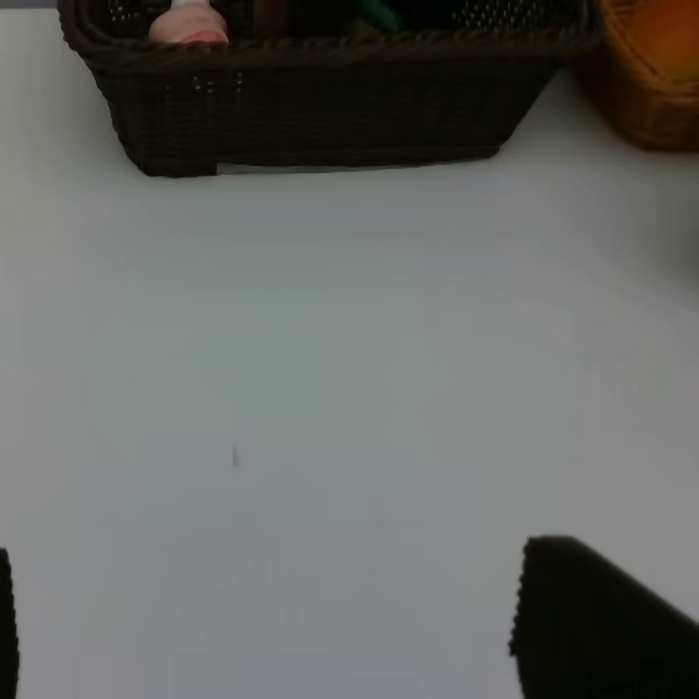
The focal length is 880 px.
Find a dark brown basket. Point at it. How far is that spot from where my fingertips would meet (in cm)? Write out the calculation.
Where the fingertips would meet: at (265, 569), depth ≈ 12.4 cm
Dark brown basket: at (321, 104), depth ≈ 50.9 cm
Ahead = object depth - fingertip depth = 50.9 - 12.4 = 38.5 cm
Right of the fingertips ≈ 4.2 cm
Down from the fingertips ≈ -17.4 cm
Straight-line distance = √(ahead² + right² + down²) = √(38.5² + 4.2² + (-17.4)²) = 42.5 cm
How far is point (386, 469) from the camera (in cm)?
44.4
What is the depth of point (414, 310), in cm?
51.0
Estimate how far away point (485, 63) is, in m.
0.485
